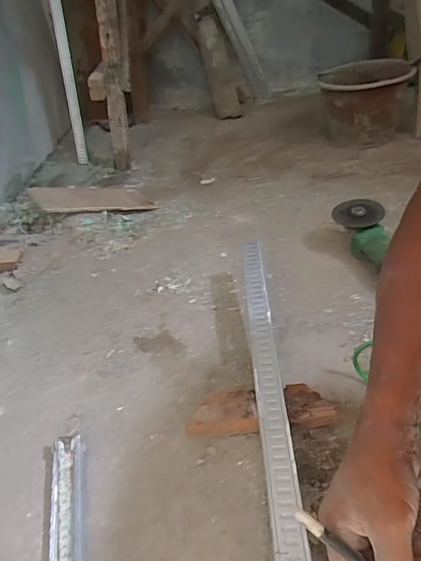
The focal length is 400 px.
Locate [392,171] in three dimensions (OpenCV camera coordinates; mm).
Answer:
(488, -292, 1083)

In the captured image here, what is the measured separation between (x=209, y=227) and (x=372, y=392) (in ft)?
2.356

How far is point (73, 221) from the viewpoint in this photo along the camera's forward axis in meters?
0.948

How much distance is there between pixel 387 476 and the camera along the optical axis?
30.8cm

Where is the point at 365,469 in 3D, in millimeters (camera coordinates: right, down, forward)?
(122, 148, 316)

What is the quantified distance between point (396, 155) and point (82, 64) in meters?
1.138

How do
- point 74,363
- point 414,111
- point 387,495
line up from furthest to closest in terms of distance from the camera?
point 414,111 > point 74,363 > point 387,495

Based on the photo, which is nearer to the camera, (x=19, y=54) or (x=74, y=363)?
(x=74, y=363)

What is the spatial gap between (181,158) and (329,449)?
1098 millimetres

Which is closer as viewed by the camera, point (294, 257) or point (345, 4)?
point (294, 257)

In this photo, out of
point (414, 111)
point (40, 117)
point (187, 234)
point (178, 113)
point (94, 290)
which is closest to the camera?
point (94, 290)

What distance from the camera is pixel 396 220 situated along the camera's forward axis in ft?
3.057

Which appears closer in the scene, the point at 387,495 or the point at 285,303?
the point at 387,495

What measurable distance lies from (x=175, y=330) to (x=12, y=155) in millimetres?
889

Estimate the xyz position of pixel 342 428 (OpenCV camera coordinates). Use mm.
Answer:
(175, 197, 536)

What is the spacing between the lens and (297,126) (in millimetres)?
1493

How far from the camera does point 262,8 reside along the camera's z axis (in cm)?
143.1

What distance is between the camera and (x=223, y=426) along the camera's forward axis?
0.528 meters

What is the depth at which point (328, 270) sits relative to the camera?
2.645 feet

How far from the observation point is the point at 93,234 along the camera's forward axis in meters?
0.926

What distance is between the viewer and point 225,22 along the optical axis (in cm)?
156.9

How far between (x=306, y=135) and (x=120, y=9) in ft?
2.377

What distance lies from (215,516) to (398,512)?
0.246 meters
